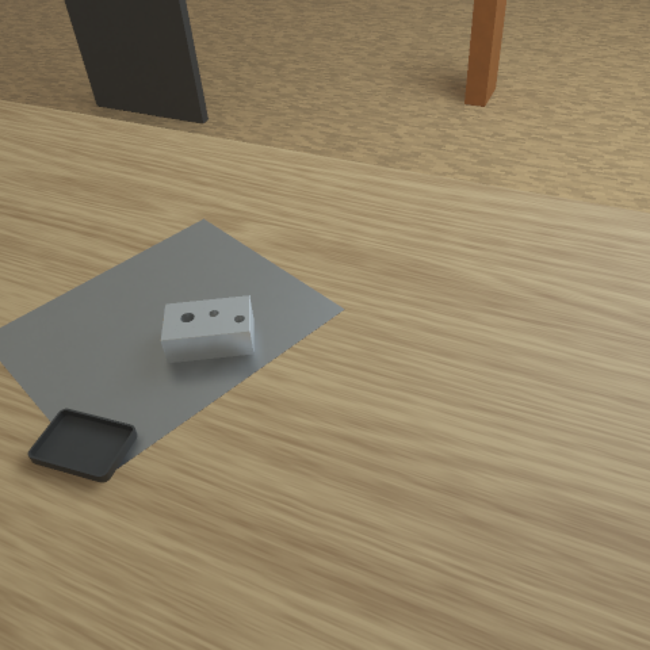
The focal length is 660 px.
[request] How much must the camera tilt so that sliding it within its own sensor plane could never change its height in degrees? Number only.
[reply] 47
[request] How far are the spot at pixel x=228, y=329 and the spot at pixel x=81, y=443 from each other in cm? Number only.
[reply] 18
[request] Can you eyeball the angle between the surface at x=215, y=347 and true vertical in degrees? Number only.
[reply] 0
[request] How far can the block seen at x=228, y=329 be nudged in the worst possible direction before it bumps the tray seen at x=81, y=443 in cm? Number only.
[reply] 9
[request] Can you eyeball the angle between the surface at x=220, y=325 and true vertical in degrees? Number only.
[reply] 90
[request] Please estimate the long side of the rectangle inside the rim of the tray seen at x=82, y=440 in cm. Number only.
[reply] 8
